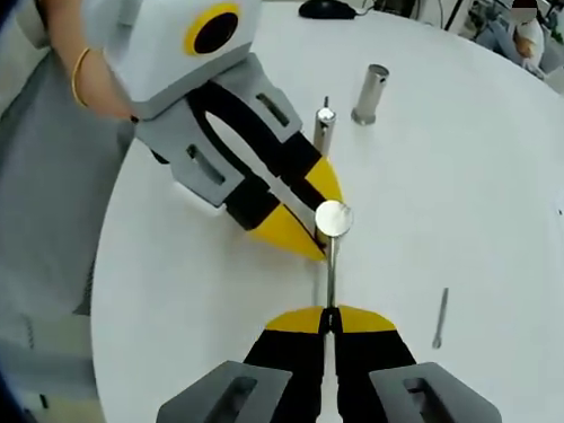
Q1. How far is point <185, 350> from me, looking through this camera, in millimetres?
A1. It's 155 mm away.

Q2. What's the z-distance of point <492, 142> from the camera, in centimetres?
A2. It's roughly 21.4 cm from the lens.

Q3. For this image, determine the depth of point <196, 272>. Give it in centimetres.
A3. 17.8 cm, roughly.

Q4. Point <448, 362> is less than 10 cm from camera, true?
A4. no

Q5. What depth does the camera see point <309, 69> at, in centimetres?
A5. It's about 26.5 cm away.

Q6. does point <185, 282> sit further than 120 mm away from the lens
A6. yes

